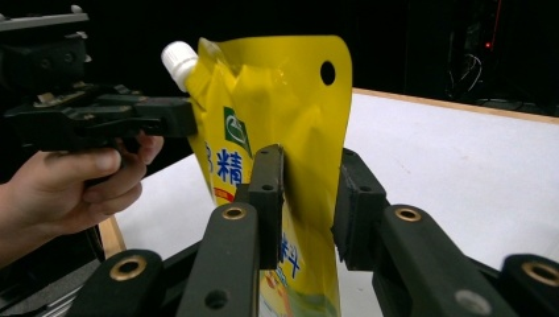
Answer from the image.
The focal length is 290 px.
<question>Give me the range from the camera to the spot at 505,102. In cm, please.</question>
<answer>160.3 cm.</answer>
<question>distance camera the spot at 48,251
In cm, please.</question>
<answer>124.0 cm.</answer>
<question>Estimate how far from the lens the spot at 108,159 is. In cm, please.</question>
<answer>20.3 cm.</answer>
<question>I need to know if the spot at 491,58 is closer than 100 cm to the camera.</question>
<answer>No.</answer>
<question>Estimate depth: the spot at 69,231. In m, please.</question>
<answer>0.260 m.</answer>
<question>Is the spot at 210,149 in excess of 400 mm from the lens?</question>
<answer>No.</answer>
